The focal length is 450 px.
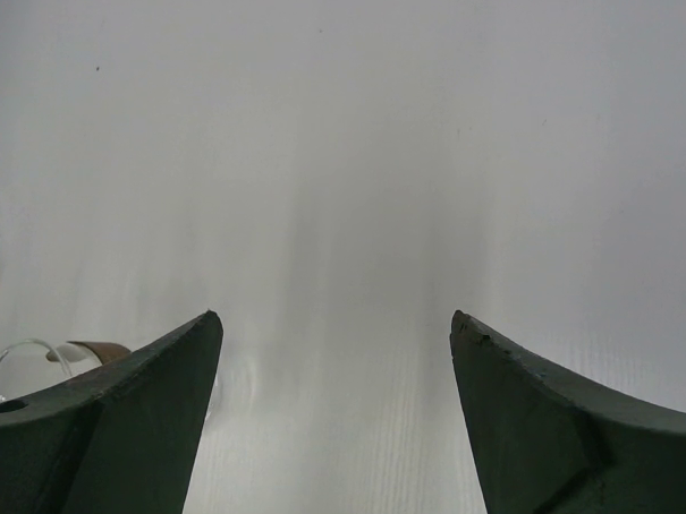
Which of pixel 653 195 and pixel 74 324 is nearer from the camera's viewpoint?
pixel 653 195

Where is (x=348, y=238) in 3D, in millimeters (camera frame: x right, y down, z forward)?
(4, -14, 340)

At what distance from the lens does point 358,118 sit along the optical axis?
35.6 cm

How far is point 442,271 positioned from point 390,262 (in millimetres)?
38

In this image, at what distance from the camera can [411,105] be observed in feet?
1.13

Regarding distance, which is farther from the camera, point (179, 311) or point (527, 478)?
point (179, 311)

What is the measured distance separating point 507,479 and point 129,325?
371mm

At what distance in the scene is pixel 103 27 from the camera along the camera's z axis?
0.48 m

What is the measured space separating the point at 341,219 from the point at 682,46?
25.5cm

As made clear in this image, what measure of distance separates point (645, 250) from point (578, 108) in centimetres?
10.6

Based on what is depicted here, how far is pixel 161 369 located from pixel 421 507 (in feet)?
0.84

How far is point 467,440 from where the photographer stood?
287 mm

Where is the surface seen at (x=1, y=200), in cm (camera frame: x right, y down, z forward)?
(-36.9, -6.1, 47.8)

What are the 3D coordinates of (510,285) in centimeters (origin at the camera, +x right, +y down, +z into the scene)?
(11.2, 1.9, 29.6)

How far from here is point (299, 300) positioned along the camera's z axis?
0.34 m

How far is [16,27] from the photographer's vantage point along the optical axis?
1.723ft

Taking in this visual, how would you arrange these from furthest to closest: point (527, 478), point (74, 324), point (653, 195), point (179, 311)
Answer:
point (74, 324), point (179, 311), point (653, 195), point (527, 478)

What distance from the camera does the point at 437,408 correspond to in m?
0.30

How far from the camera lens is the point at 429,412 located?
29.8 cm

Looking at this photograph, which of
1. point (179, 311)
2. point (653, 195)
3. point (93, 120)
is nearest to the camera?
point (653, 195)

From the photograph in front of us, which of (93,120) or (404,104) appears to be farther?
(93,120)

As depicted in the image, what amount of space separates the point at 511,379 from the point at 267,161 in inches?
12.52

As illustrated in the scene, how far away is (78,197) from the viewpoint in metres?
0.44
